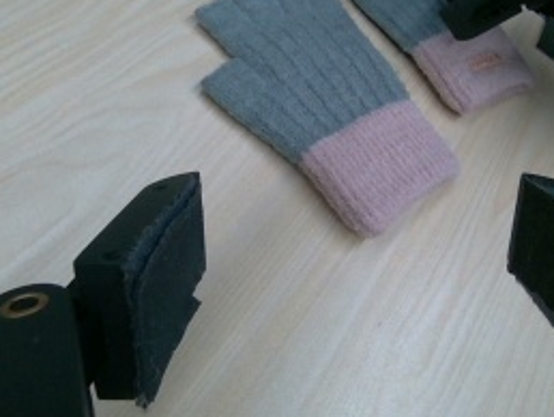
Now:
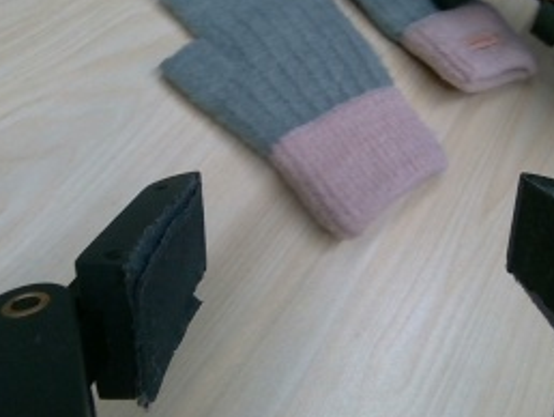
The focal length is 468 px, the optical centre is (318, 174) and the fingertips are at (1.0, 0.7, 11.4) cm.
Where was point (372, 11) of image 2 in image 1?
[388, 30]
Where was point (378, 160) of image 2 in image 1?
[397, 166]
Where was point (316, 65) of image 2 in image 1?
[339, 81]
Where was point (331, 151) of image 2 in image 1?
[355, 159]
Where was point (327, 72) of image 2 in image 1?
[349, 87]
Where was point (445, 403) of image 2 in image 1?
[460, 386]
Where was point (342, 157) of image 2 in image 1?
[365, 164]
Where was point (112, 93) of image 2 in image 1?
[159, 108]
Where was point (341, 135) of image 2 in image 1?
[363, 144]
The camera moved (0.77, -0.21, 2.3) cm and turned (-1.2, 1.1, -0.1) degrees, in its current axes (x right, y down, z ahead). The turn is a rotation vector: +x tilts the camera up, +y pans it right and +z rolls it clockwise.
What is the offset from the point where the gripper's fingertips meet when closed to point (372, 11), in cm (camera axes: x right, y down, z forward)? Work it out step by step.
Same point in image 1: (388, 30)
Lens distortion: small
With the camera's turn undone = (388, 30) rotated by (1.2, -1.1, 0.1) degrees = (380, 20)
Parallax in y = 20 − 11 = 9 px, too small to triangulate
Depth by eye ≈ 27.0 cm
Right of the camera = (x − centre x) × depth / focal length = (372 − 318) × 27.0 / 468 = 3.1 cm
Down from the camera = (y − centre y) × depth / focal length = (11 − 174) × 27.0 / 468 = -9.4 cm
From the fingertips = (right, down, depth) − fingertips = (3.1, -9.4, 27.0) − (1.0, 0.7, 11.4) = (2.1, -10.1, 15.6) cm
If I closed now, would that point be between the fingertips? no
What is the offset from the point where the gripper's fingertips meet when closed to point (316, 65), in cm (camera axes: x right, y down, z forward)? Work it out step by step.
Same point in image 1: (339, 81)
Lens distortion: small
With the camera's turn undone = (339, 81) rotated by (1.2, -1.1, 0.1) degrees = (330, 71)
Parallax in x = 330 − 316 = 14 px
Pixels from centre = 330 − 318 = 12 px
Depth = (focal length × move right − pixels from centre × move ahead) / parallax = (468 × 0.77 − 12 × 2.3) / 14 = (360.36 − 27.6) / 14 = 332.76 / 14 = 23.8 cm
Right of the camera = (x − centre x) × depth / focal length = (316 − 318) × 23.8 / 468 = -0.1 cm
Down from the camera = (y − centre y) × depth / focal length = (65 − 174) × 23.8 / 468 = -5.5 cm
From the fingertips = (right, down, depth) − fingertips = (-0.1, -5.5, 23.8) − (1.0, 0.7, 11.4) = (-1.1, -6.2, 12.4) cm
If I closed now, would that point be between the fingertips? no
